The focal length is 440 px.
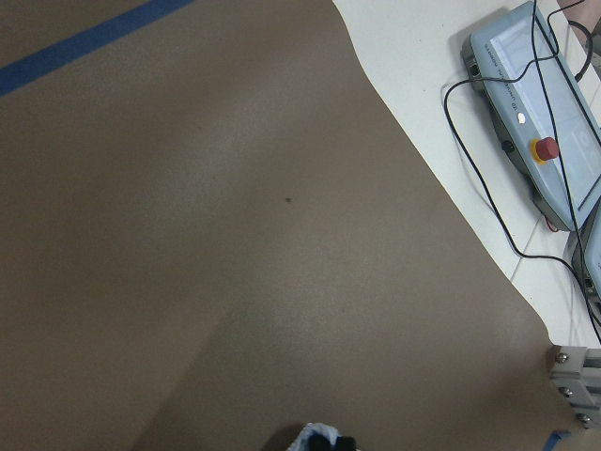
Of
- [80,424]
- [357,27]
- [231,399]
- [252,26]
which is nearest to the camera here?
[80,424]

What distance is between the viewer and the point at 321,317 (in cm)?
24.4

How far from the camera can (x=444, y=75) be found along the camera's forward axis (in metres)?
0.540

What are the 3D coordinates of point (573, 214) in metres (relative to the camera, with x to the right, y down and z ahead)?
(0.361, -0.018, 0.577)

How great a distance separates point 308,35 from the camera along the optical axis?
0.279m

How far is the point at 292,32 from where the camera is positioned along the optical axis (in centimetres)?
27.3

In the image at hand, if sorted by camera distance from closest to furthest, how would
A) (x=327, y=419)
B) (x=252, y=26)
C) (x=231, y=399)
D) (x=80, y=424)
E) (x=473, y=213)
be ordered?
(x=80, y=424), (x=231, y=399), (x=327, y=419), (x=252, y=26), (x=473, y=213)

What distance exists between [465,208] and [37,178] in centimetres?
44.9

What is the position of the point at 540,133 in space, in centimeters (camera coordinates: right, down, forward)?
(31.4, -12.4, 57.2)

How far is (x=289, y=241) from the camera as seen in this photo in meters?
0.242

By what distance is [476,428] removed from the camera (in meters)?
0.295

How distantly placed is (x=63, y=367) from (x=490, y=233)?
0.485 metres

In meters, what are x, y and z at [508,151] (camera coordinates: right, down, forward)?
(0.273, -0.101, 0.575)

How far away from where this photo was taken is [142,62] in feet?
0.703

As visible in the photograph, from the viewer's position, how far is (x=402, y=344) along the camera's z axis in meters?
0.273

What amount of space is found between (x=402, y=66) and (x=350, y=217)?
302mm

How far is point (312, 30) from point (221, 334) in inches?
7.77

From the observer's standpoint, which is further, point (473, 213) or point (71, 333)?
point (473, 213)

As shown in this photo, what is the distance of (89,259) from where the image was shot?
0.184 meters

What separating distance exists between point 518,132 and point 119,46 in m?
0.498

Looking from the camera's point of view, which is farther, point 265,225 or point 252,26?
point 252,26

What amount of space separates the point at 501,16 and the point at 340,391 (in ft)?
2.091

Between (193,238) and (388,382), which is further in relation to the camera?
(388,382)
